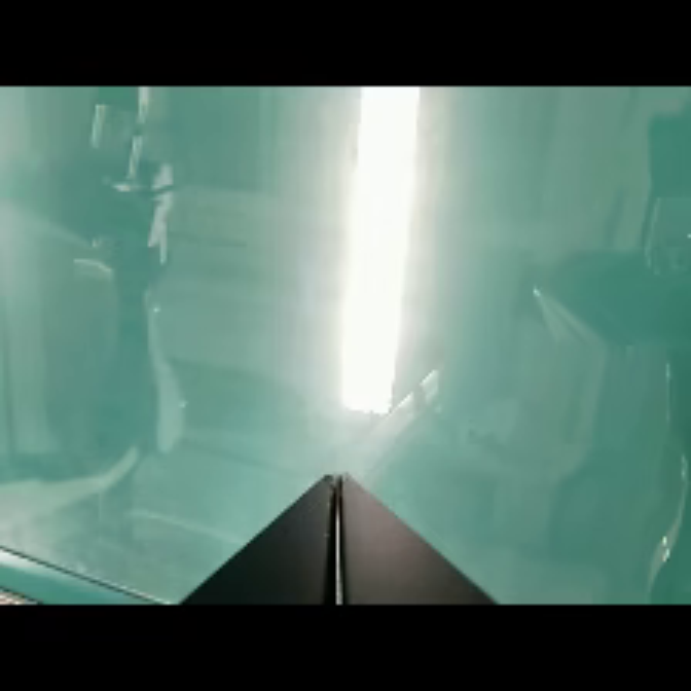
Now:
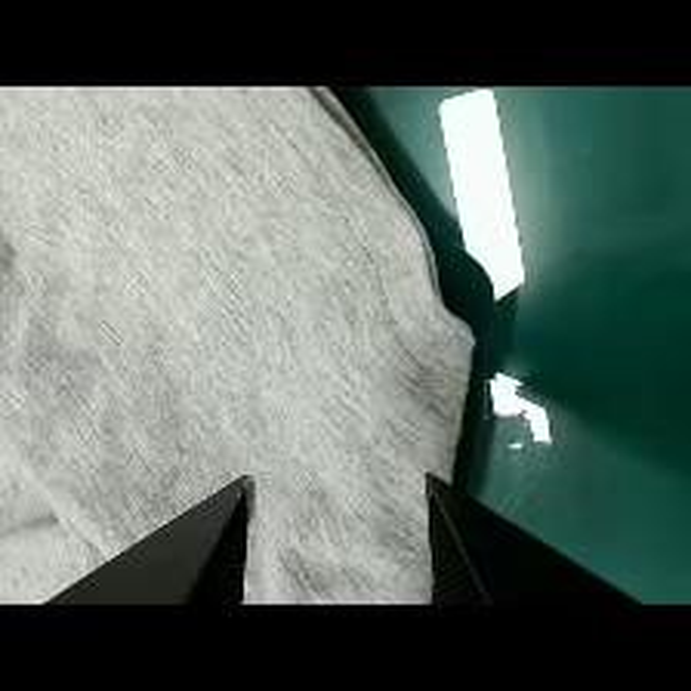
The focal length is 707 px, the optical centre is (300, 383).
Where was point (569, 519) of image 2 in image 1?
out of view
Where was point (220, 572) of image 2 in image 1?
on the gripper
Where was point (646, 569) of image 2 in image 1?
out of view
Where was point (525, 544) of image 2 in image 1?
on the gripper
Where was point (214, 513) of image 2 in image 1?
on the gripper
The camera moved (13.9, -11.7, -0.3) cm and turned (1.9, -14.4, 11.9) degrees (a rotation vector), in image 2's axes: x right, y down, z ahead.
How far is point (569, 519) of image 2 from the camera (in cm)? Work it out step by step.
Match in image 1: out of view, so can't triangulate
Estimated depth ≈ 18.3 cm
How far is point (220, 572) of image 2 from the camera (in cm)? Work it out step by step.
Match in image 1: it moves with the camera, so can't triangulate
Estimated depth ≈ 13.6 cm
